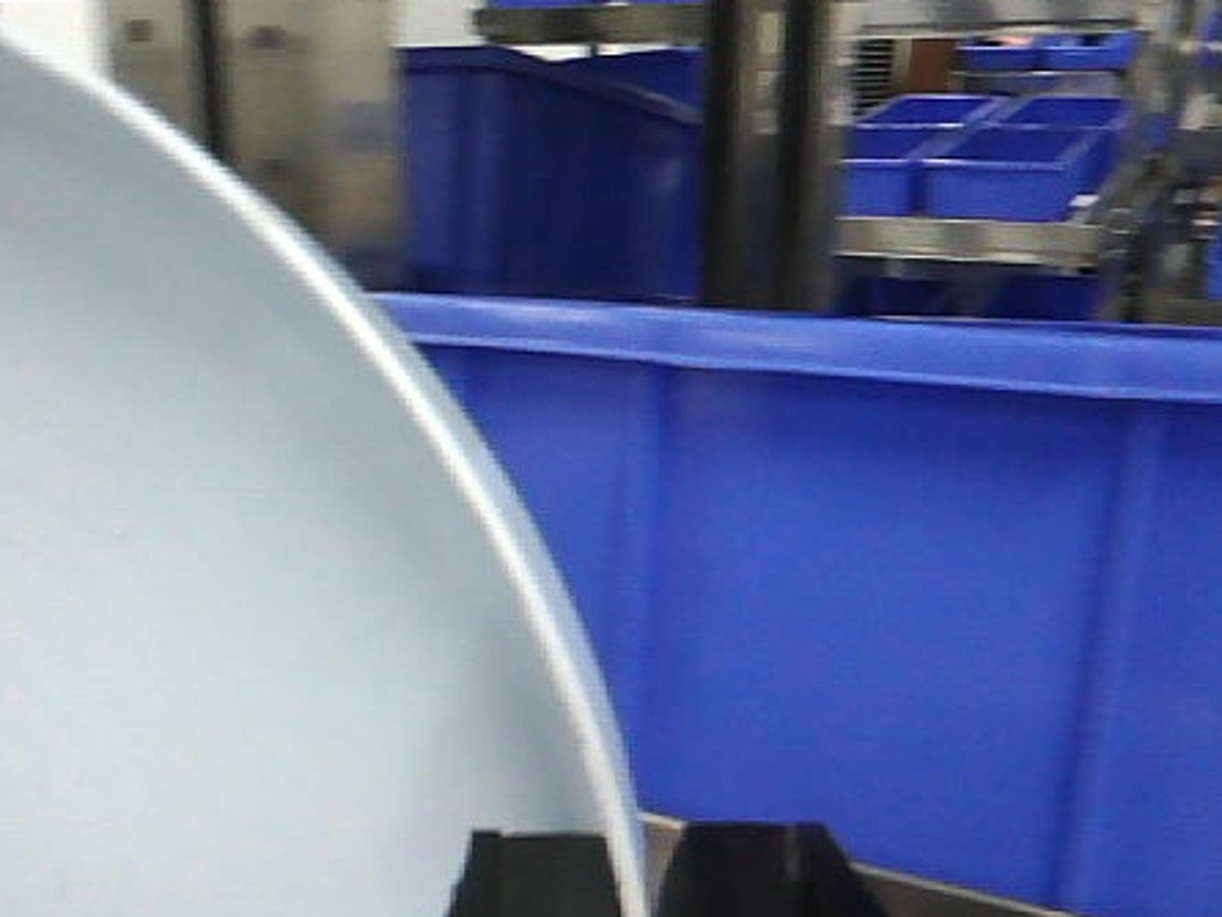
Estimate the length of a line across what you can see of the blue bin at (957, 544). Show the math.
True size ≈ 15.2 cm
Edge pixels: (943, 877), (967, 323)
Size in the image = √((967 − 943)² + (877 − 323)²) = 555 px
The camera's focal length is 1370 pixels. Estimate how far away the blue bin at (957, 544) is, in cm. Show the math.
Distance = focal length × true size / size in the image = 1370 × 15.2 / 555 = 37.5 cm
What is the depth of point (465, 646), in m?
0.139
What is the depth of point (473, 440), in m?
0.118
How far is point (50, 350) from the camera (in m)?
0.153
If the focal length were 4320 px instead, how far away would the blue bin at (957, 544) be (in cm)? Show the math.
Distance = focal length × true size / size in the image = 4320 × 15.2 / 555 = 118.3 cm
